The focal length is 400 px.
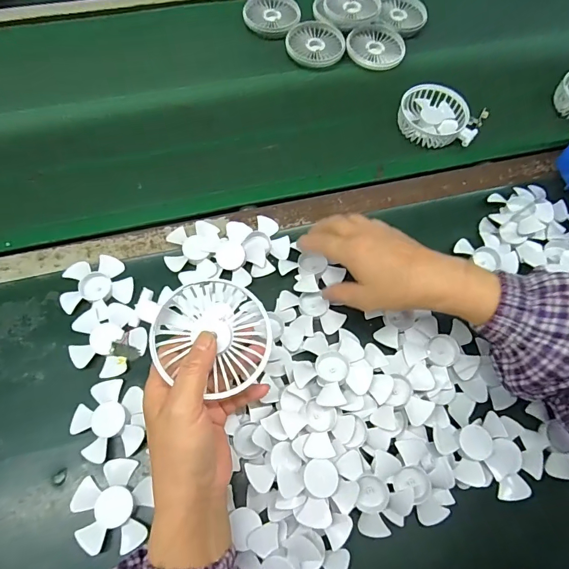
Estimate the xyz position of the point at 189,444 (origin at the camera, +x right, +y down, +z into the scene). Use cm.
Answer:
(-6.5, 10.9, 27.6)

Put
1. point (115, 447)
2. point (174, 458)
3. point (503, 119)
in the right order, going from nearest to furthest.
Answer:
point (174, 458), point (115, 447), point (503, 119)

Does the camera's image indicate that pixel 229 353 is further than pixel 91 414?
No

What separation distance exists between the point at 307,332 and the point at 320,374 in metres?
0.053

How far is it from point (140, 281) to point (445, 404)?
0.343 metres

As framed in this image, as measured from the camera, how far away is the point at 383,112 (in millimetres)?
590

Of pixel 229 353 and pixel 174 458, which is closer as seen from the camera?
pixel 174 458

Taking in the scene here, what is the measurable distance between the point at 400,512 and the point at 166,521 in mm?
207

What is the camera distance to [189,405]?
0.281 meters

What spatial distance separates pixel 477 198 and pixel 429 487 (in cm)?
35.1

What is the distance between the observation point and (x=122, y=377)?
400 mm

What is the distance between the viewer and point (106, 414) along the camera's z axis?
38.3 cm

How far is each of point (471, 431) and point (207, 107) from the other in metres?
0.539

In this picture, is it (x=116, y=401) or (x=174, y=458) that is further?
(x=116, y=401)

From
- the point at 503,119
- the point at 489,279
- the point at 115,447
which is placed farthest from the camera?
the point at 503,119

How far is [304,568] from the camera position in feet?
1.112

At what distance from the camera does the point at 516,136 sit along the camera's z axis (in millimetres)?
577

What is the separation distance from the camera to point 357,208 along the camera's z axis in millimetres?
512

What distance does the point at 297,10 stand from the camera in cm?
66.7

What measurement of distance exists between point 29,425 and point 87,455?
65 millimetres

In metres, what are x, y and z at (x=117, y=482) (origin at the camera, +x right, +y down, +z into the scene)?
(-0.149, 0.176, 0.361)

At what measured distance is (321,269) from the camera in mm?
458

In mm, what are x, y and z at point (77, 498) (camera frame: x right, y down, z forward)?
(-182, 188, 355)
